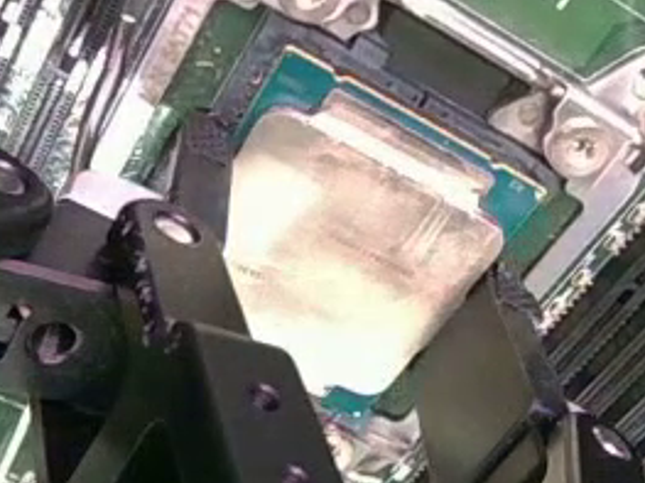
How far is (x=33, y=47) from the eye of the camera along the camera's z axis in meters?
0.14

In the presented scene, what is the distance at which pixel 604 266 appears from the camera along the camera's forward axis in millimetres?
162

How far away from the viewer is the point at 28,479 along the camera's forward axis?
0.18 metres

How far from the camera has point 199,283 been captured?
10.3cm

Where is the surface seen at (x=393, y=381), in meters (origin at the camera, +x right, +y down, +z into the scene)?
(0.012, 0.025, 0.171)

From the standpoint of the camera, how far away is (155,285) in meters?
0.10

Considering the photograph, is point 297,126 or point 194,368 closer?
point 194,368

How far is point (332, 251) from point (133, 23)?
4.3cm

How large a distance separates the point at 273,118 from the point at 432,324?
0.04 metres

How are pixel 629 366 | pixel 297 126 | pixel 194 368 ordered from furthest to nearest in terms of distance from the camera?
1. pixel 629 366
2. pixel 297 126
3. pixel 194 368

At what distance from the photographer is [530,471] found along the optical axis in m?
0.12

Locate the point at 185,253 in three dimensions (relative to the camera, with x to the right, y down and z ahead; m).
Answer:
(-0.015, 0.001, 0.108)

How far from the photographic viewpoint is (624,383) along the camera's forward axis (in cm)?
17.4

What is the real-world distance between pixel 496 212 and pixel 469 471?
0.04 metres

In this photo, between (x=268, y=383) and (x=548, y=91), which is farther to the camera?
(x=548, y=91)

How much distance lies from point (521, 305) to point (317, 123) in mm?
41

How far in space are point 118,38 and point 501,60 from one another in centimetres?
5.4

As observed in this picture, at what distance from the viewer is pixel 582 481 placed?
108mm

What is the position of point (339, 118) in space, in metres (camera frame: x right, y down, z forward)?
(0.002, -0.017, 0.138)

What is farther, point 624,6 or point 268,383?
point 624,6

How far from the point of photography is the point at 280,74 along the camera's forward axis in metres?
0.14

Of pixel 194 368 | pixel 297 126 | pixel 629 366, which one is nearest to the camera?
pixel 194 368

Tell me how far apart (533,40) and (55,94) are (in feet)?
0.23
